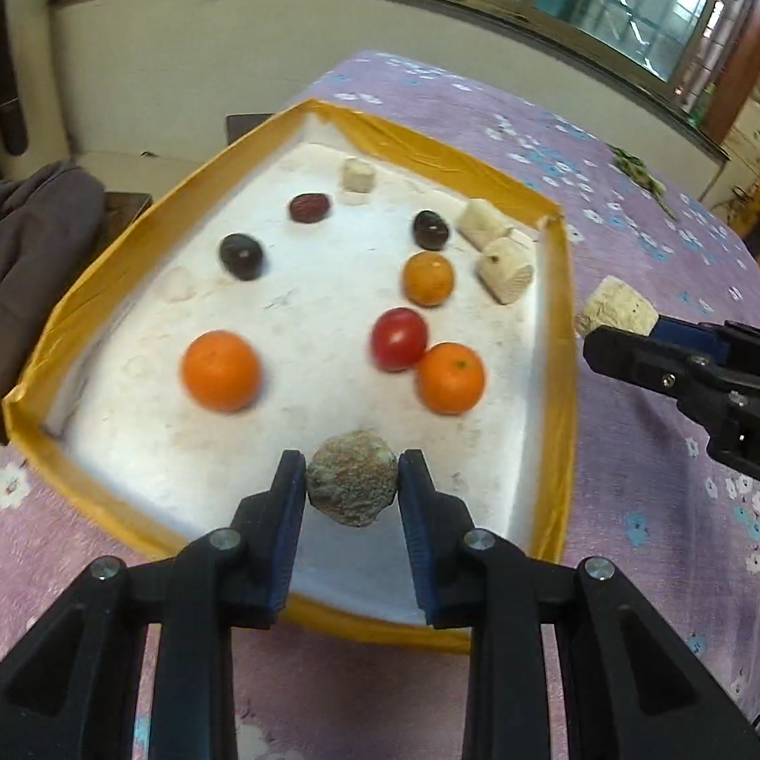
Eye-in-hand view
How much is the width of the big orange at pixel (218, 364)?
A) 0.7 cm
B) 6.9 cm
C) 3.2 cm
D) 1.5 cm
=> C)
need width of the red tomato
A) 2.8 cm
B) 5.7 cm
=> A)
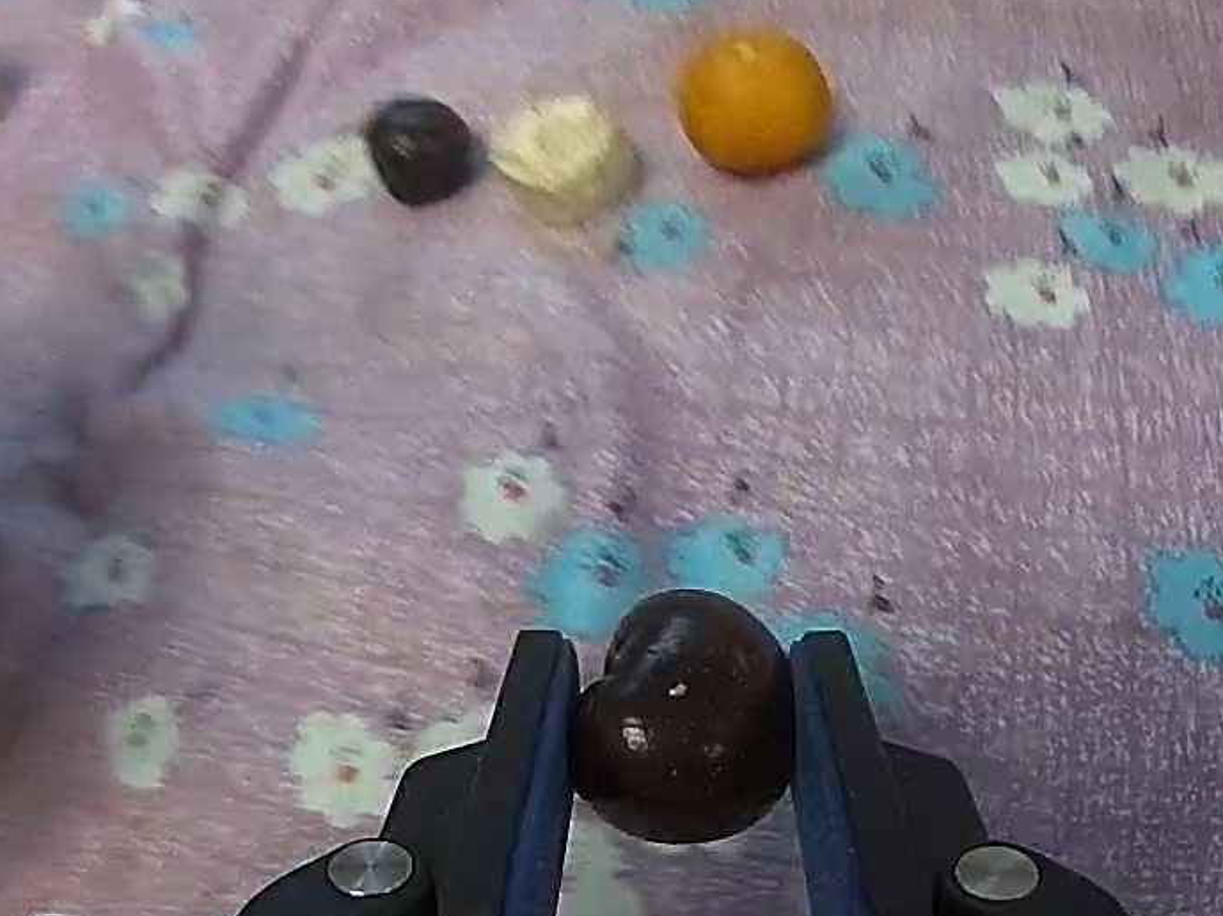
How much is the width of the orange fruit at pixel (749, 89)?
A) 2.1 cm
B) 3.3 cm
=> B)
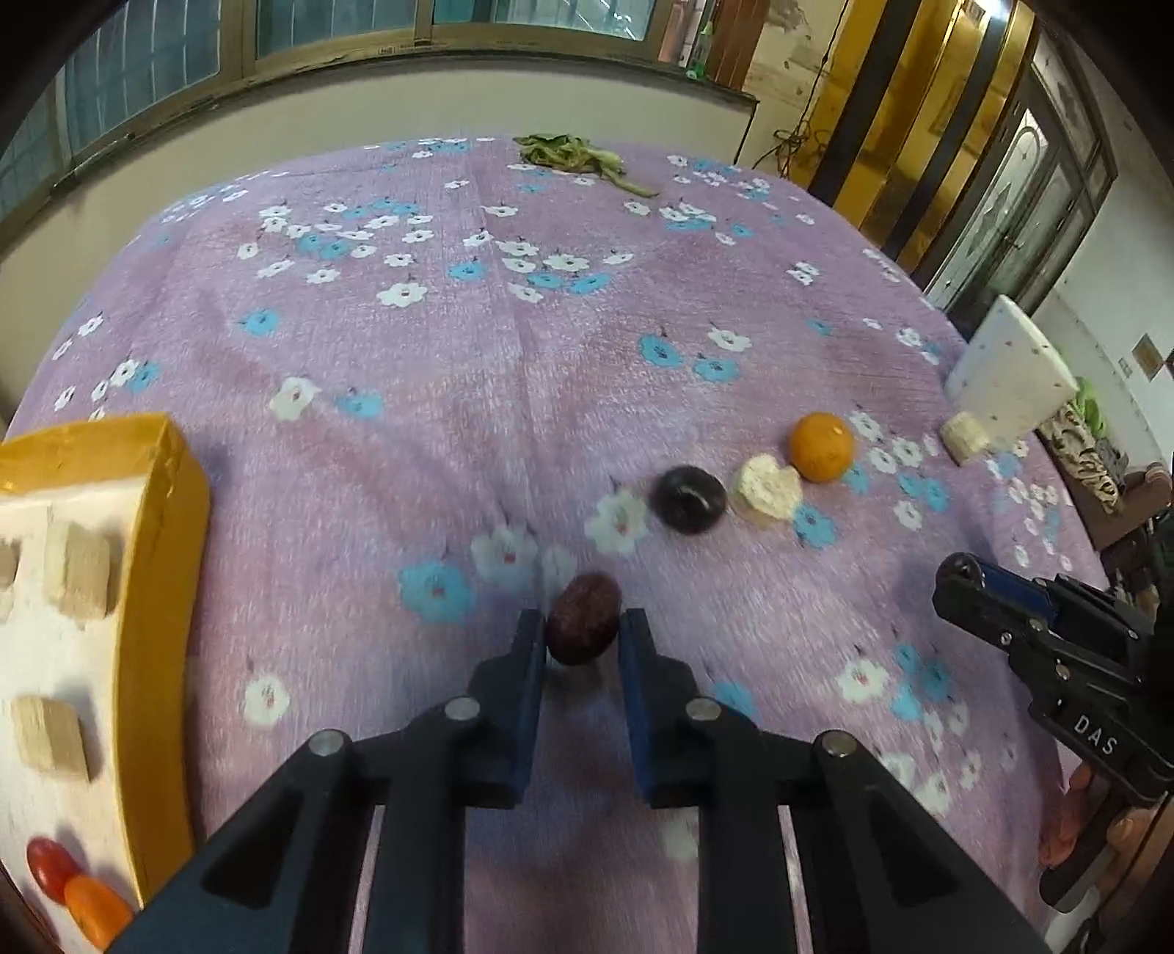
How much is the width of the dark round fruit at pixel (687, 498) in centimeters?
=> 2.6 cm
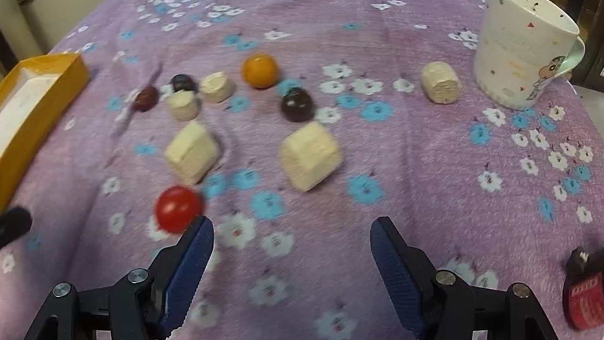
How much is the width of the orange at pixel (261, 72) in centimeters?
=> 3.1 cm
